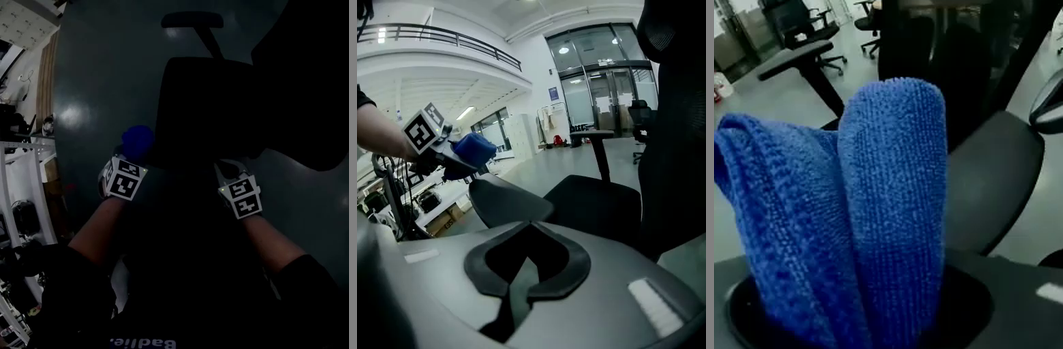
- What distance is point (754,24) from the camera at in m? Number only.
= 2.24
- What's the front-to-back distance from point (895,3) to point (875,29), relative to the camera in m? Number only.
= 1.41
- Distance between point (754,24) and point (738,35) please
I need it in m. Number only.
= 0.41
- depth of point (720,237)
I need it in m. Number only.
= 0.98
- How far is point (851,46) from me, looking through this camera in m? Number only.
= 2.43
